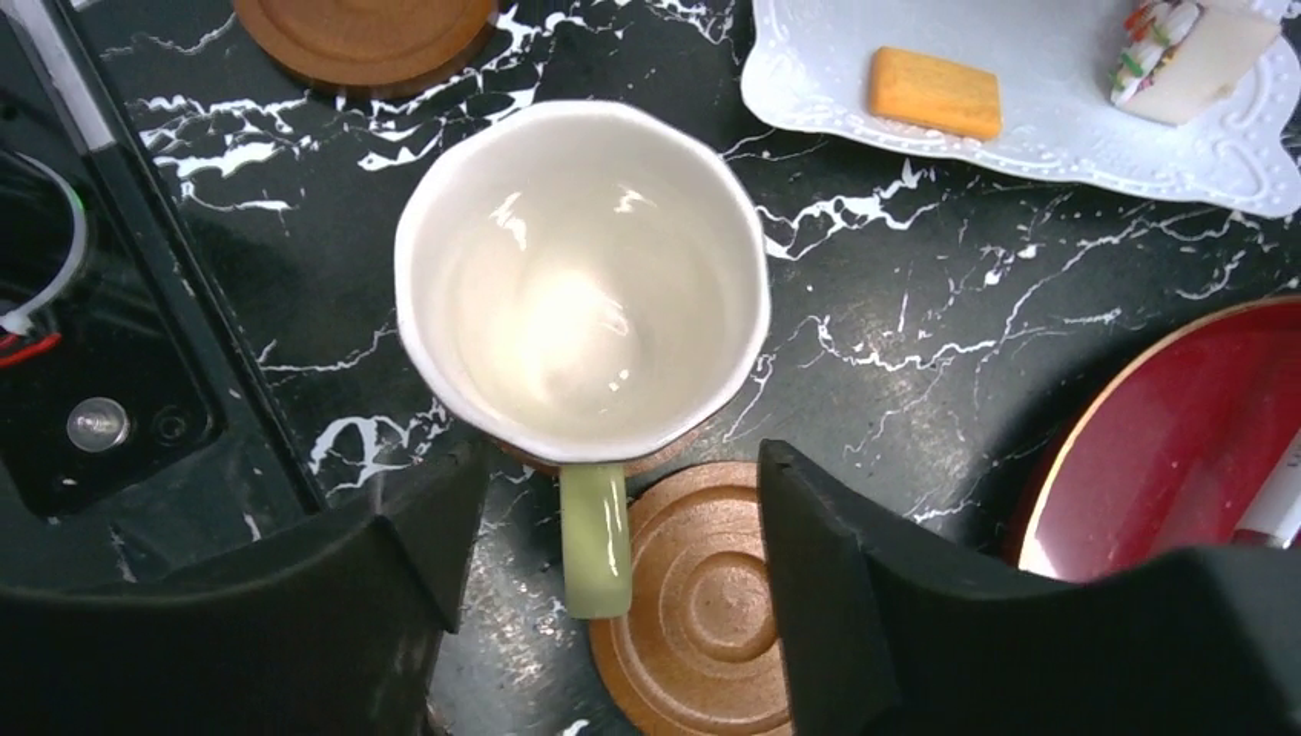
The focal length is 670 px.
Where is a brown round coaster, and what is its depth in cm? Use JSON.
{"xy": [367, 46], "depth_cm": 26.7}
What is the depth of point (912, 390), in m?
0.277
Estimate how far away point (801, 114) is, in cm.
26.8
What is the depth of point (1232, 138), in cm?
29.7
